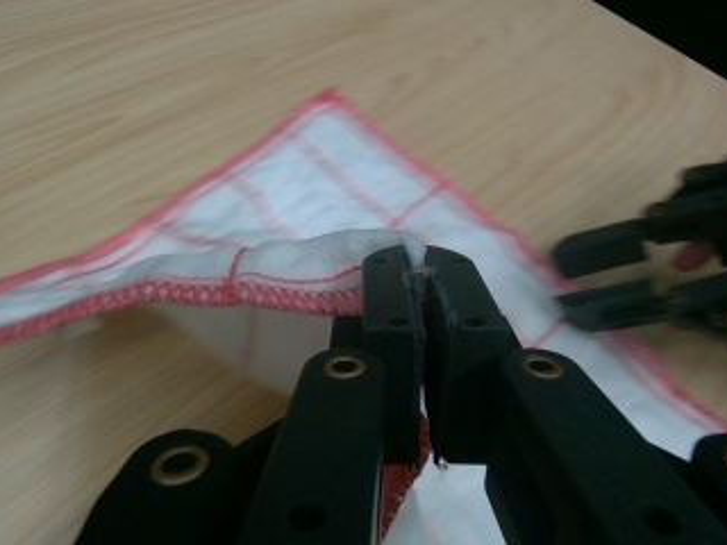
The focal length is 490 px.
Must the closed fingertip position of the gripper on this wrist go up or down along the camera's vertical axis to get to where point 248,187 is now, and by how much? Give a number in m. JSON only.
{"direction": "up", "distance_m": 0.045}

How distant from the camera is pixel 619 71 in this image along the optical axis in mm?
366

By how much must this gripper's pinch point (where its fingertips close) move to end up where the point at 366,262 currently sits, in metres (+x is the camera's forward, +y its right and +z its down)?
(0.007, -0.010, -0.005)

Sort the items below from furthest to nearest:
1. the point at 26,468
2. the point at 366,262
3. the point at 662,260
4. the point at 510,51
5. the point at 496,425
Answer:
the point at 510,51 → the point at 662,260 → the point at 26,468 → the point at 366,262 → the point at 496,425

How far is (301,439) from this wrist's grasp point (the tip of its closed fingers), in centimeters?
5.8

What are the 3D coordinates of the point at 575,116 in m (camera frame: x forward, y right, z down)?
(0.326, 0.141, -0.104)

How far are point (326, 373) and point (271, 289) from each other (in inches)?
2.93

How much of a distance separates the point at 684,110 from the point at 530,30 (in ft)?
0.419

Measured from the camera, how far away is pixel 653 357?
0.230 metres

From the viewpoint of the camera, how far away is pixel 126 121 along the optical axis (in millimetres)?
266

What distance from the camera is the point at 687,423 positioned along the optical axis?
214 mm

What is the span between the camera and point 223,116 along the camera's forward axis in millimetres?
278

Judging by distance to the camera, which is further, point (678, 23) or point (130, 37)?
point (678, 23)

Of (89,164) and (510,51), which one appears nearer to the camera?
(89,164)

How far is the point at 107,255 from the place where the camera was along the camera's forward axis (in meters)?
0.219

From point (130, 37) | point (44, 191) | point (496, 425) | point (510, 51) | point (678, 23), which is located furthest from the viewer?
point (678, 23)

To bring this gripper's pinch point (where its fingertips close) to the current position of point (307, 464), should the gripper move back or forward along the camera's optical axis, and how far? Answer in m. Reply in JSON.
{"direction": "back", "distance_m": 0.055}

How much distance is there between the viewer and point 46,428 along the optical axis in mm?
177

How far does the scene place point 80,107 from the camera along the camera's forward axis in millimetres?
267

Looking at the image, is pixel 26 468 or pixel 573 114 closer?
pixel 26 468

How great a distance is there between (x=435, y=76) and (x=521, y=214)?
122 mm

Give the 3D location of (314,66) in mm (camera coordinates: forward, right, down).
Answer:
(315, -31, -131)

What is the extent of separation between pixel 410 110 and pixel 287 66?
0.271 feet

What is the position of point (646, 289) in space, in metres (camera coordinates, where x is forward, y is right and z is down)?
(0.198, 0.115, 0.007)

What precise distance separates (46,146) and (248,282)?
0.175 m

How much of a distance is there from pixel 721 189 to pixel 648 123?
6.04 inches

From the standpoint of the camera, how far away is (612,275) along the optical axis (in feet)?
0.835
